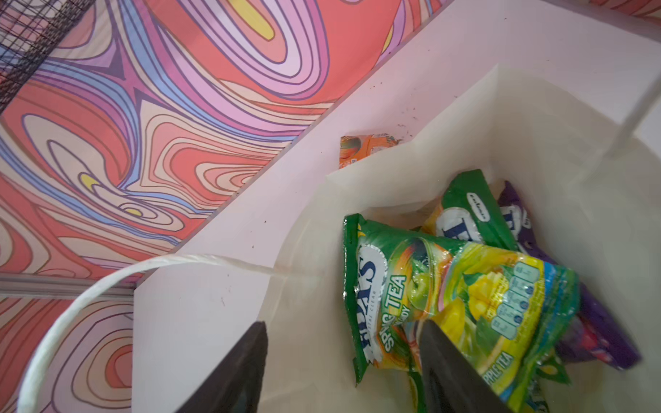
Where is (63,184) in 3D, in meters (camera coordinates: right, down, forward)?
(-0.516, -0.040, 0.487)

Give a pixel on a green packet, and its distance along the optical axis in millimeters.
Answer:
(422,287), 170 millimeters

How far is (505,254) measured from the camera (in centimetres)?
14.7

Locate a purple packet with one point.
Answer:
[605,325]

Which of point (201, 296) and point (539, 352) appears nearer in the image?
point (539, 352)

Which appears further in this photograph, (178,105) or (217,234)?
(217,234)

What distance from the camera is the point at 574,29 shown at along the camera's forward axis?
35.6 centimetres

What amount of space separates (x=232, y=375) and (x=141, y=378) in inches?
28.72

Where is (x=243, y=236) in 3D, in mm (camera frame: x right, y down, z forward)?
(-198, 63, 568)

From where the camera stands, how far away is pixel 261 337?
93 millimetres

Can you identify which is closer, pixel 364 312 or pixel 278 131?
pixel 364 312

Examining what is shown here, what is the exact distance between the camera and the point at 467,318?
0.500 ft

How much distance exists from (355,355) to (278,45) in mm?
491

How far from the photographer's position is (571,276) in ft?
0.446

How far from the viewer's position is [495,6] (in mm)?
436

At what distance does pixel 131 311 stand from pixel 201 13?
30.02 inches

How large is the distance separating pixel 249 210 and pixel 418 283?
0.488m

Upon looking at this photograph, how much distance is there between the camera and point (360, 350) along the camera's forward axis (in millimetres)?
202

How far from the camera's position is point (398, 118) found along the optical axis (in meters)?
0.462
